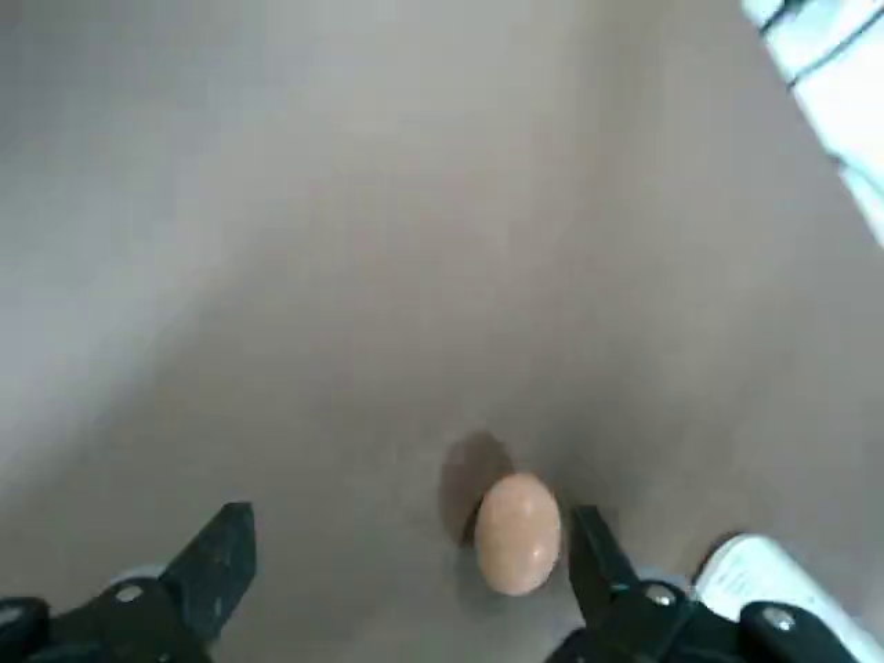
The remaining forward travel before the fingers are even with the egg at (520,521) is 86 mm.
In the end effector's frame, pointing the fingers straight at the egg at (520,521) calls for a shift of 42 mm right and 44 mm down.
